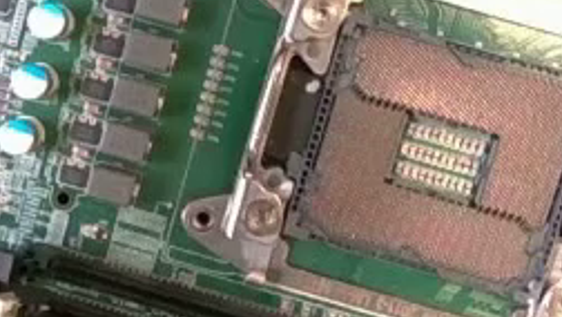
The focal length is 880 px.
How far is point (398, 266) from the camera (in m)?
0.201
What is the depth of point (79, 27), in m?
0.200
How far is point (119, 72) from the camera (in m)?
0.200
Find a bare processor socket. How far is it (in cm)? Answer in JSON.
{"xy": [444, 152], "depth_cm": 19.8}
